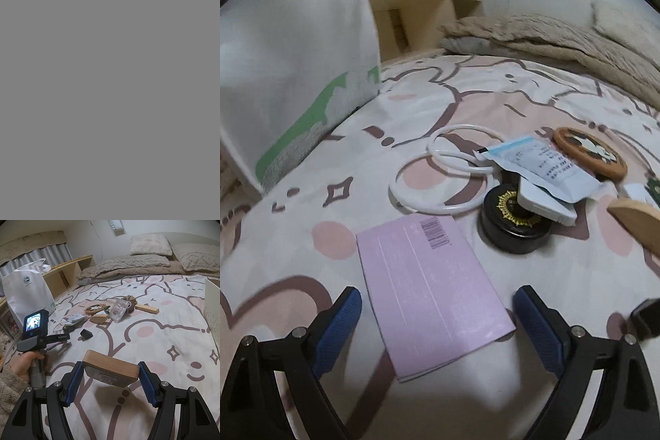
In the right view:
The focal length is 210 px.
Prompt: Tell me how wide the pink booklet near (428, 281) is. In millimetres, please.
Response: Approximately 68 mm

